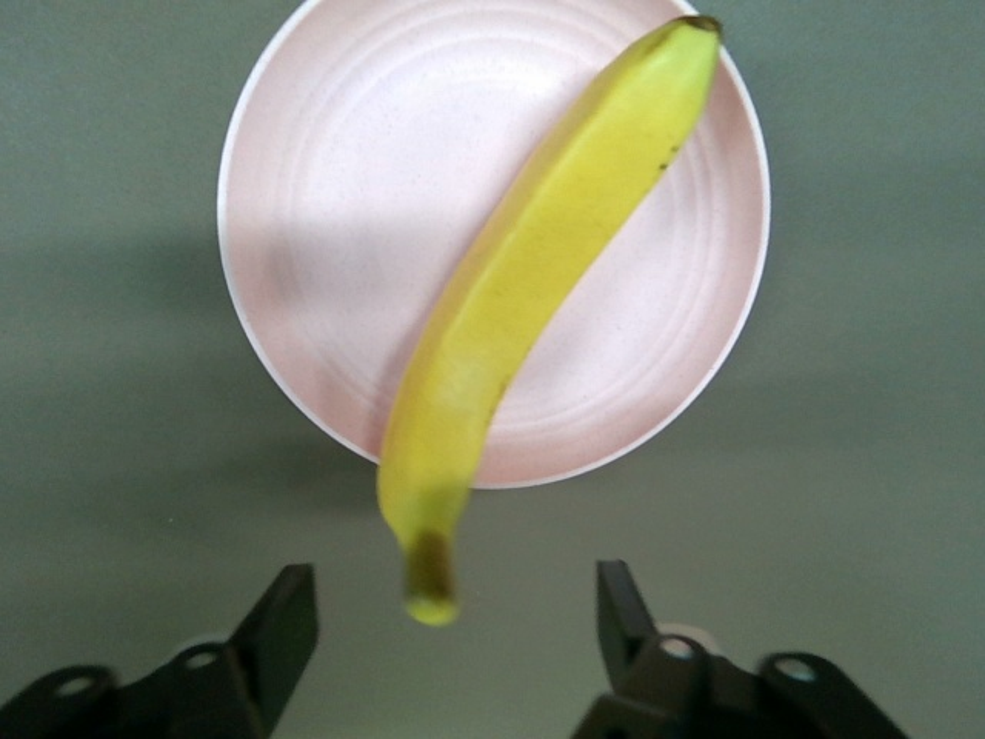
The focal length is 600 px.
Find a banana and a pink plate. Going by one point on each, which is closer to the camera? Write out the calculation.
Banana: pixel (610, 147), depth ≈ 18.6 cm
Pink plate: pixel (388, 119), depth ≈ 21.1 cm
Compare the depths: 18.6 < 21.1
Closer to the camera: banana
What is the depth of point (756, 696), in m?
0.10
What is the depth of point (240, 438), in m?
0.26
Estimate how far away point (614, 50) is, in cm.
20.1
